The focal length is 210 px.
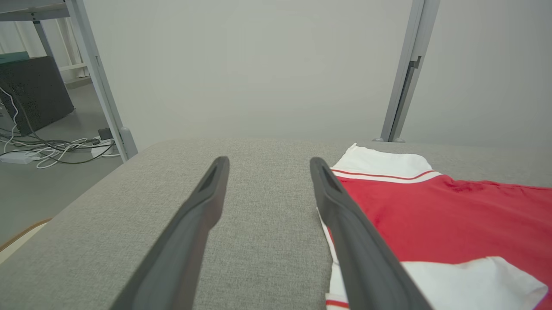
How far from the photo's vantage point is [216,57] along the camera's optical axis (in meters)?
0.67

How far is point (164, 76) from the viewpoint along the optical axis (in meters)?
0.72

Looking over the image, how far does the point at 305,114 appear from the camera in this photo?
727 mm

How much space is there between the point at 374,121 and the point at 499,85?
37.0cm

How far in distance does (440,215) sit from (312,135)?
21.23 inches

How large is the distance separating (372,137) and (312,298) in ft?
2.16

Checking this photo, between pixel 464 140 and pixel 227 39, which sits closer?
pixel 227 39

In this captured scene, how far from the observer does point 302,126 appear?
0.75 m

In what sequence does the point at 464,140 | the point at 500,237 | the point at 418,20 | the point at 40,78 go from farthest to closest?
the point at 40,78
the point at 464,140
the point at 418,20
the point at 500,237

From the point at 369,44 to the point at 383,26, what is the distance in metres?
0.06

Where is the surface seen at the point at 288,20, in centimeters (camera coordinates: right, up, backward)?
(3.4, 36.1, -59.9)

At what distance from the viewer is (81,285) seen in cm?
18.7

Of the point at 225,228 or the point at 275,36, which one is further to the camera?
the point at 275,36

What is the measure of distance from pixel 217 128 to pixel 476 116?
87.1 cm

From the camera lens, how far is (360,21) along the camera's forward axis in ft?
1.89

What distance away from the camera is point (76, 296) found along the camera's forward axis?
0.584 feet

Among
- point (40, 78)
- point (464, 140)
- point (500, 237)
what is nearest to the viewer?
point (500, 237)

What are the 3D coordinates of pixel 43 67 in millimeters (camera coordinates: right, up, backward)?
(-1629, 562, -1394)

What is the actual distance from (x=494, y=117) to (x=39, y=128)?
8.289 ft

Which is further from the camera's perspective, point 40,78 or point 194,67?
point 40,78

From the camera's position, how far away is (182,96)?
0.75 meters

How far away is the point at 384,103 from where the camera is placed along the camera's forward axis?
2.218 ft

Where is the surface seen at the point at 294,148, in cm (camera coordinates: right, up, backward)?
(3.5, -0.2, -41.1)
